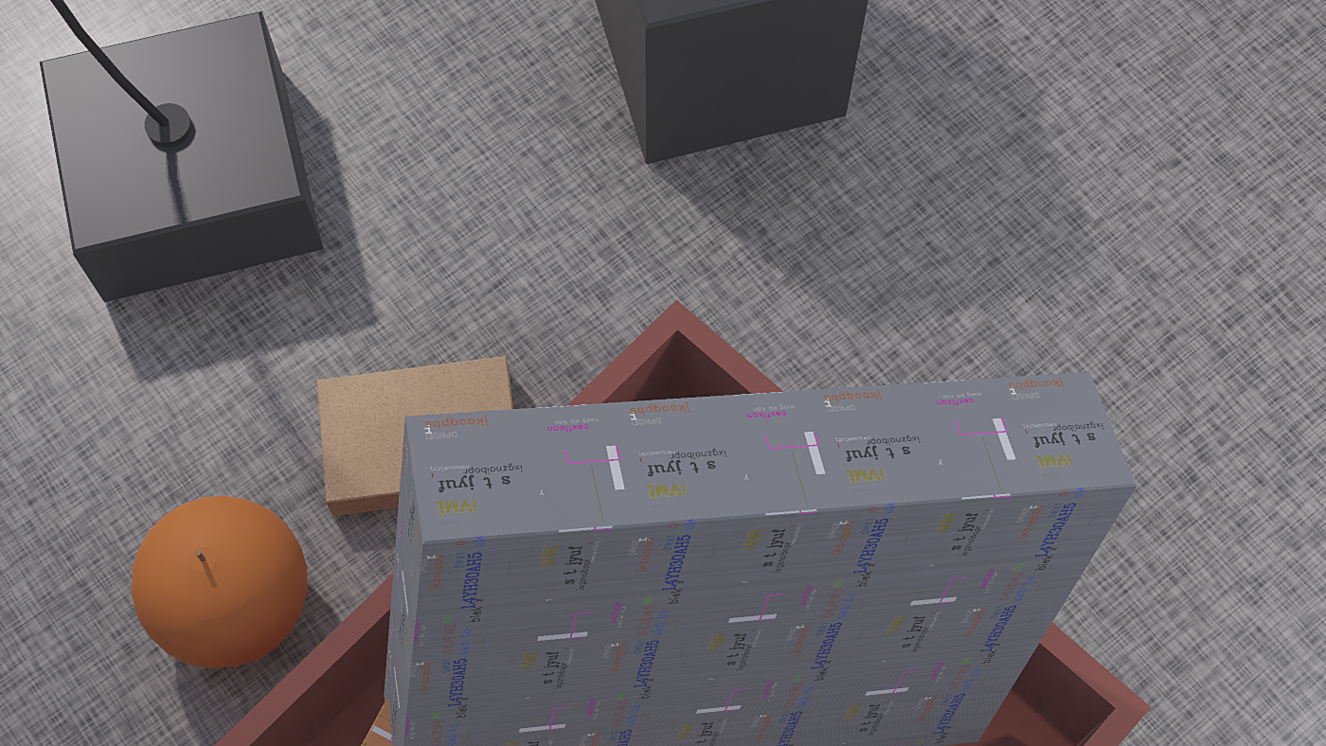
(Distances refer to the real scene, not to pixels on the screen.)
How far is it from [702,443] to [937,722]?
0.234 m

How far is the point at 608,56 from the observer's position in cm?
107.6

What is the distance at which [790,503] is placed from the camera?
2.222 feet

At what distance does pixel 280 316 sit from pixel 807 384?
0.288 meters

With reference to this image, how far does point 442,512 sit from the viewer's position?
65.2 centimetres

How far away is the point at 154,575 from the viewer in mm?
883

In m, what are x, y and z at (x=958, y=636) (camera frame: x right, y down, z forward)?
(0.124, 0.110, 0.781)

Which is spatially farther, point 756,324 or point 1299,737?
point 756,324

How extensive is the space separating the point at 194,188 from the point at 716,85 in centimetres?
27.9

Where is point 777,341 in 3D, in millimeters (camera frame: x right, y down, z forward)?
(62, -17, 1009)

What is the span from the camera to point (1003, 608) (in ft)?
2.519

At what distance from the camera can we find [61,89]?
3.258ft

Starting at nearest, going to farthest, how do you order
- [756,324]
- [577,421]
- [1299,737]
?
[577,421], [1299,737], [756,324]

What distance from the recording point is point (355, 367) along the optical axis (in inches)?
39.43

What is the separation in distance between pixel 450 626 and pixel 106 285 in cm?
40.0

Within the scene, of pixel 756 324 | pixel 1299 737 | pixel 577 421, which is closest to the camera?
pixel 577 421

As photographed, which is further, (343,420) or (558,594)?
(343,420)

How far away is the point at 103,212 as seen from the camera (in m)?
0.965

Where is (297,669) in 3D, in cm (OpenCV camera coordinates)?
(-16.9, 13.7, 86.3)

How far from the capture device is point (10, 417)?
3.246ft

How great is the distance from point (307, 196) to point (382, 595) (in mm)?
239

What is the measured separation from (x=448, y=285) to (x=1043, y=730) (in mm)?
392
